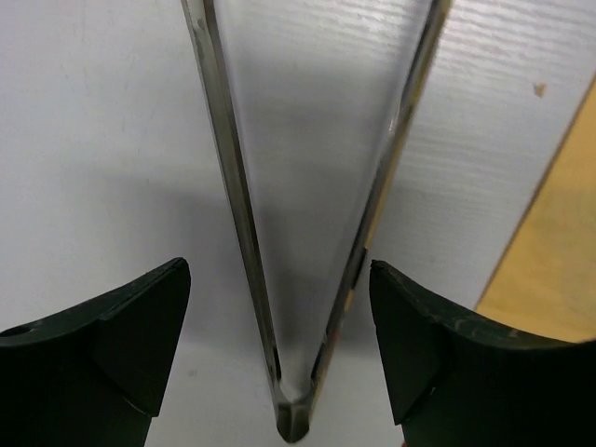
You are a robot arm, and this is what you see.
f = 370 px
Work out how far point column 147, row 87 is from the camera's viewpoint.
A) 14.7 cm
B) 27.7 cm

A) 14.7 cm

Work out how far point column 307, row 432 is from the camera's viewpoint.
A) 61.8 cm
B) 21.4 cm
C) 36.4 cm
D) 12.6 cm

B) 21.4 cm

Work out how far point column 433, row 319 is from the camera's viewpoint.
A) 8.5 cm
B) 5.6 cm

A) 8.5 cm

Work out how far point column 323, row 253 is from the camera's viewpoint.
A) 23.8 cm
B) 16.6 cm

B) 16.6 cm

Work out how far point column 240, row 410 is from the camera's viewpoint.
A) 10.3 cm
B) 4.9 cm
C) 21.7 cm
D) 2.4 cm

C) 21.7 cm

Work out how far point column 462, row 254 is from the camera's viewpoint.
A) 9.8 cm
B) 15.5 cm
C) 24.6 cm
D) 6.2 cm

B) 15.5 cm

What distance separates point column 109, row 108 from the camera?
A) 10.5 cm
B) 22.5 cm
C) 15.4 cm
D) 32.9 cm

C) 15.4 cm

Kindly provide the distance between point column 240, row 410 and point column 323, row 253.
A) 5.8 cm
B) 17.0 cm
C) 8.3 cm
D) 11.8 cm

D) 11.8 cm

